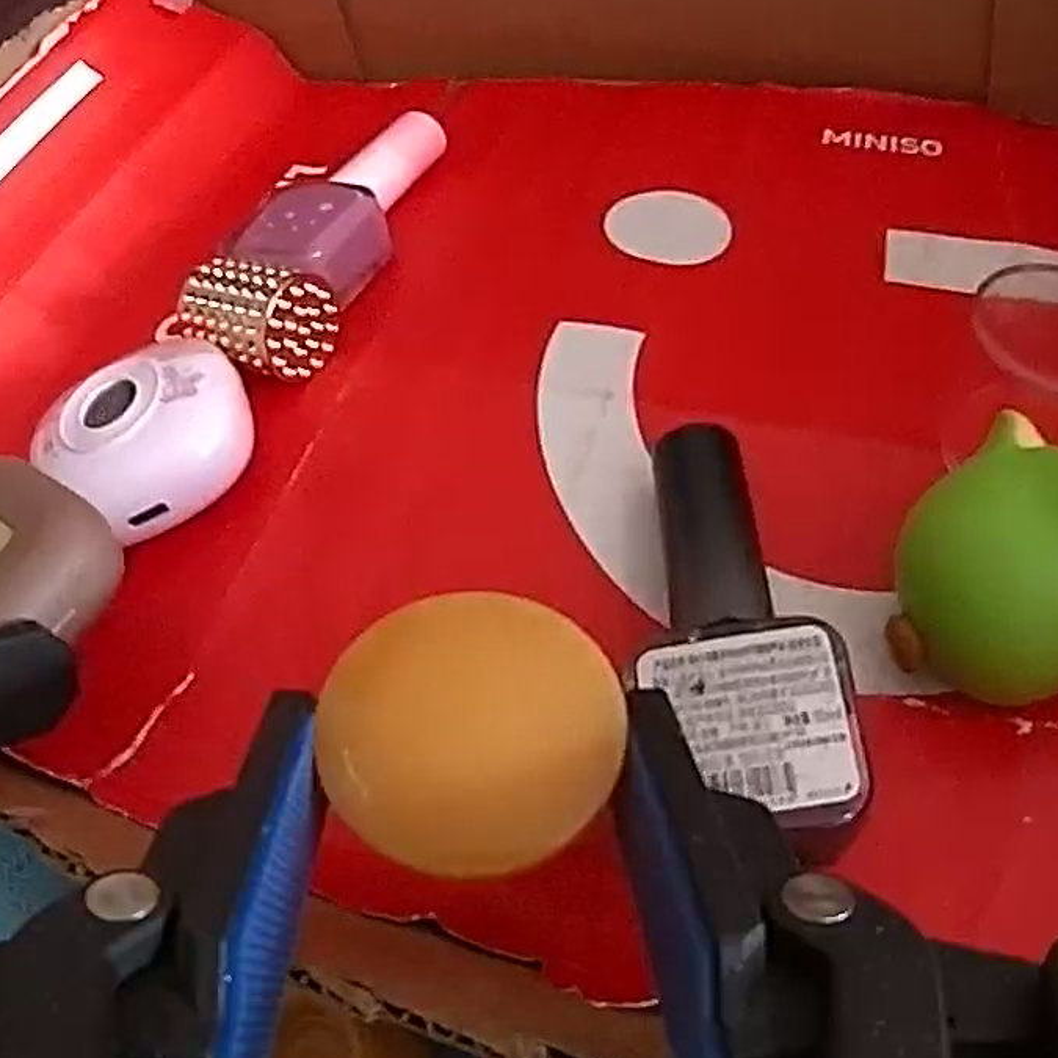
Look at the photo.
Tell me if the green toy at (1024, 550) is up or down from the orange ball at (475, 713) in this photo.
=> up
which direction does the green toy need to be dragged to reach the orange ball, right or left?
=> left
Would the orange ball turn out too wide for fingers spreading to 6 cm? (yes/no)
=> no
